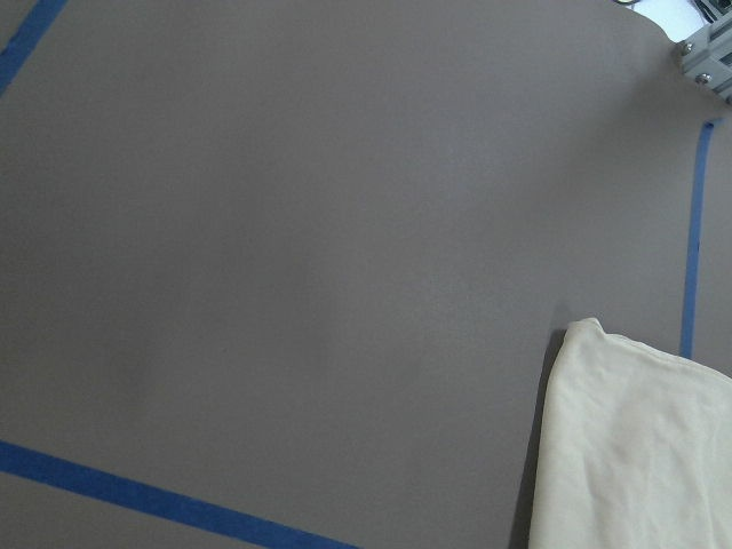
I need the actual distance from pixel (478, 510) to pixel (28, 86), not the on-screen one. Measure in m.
0.285 metres
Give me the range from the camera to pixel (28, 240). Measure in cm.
21.9 centimetres
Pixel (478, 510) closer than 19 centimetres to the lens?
no
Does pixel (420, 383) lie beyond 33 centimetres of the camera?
no
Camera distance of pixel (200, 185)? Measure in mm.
251 millimetres
